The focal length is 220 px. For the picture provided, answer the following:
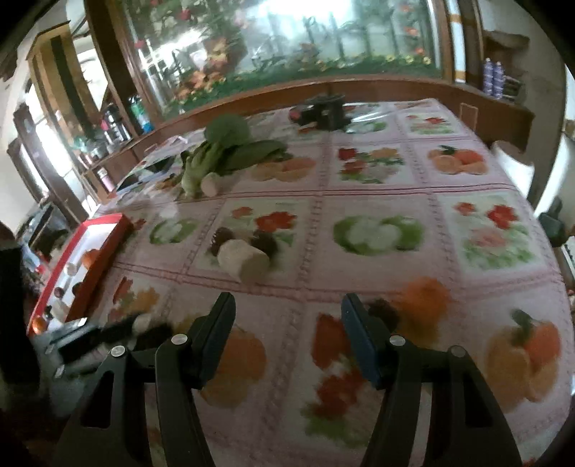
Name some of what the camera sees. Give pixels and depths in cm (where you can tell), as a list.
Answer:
- red tray (83, 266)
- white chunk (244, 260): 16.3 cm
- dark fruit (382, 312): 12.4 cm

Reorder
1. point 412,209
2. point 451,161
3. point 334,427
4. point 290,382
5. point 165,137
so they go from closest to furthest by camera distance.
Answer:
point 334,427
point 290,382
point 412,209
point 451,161
point 165,137

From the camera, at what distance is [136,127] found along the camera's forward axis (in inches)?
45.15

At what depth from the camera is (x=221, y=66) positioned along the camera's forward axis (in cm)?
90.5

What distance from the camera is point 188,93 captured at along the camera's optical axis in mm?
1031

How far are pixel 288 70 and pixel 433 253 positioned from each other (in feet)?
3.855

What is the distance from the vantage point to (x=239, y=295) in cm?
17.4

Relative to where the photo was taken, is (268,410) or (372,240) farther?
(372,240)

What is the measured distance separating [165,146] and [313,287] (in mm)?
622

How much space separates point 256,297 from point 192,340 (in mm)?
96

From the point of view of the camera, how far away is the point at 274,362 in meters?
0.132

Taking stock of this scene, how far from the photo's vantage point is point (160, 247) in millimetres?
241

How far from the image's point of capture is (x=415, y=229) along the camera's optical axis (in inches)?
6.80

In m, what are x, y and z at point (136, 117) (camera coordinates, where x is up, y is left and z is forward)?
(0.836, 1.022, 1.079)

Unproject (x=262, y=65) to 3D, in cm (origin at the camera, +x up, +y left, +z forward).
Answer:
(93.9, 12.4, 91.9)

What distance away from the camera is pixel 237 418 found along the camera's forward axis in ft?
0.355

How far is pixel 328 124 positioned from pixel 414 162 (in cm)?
17.4

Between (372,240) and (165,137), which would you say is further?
(165,137)
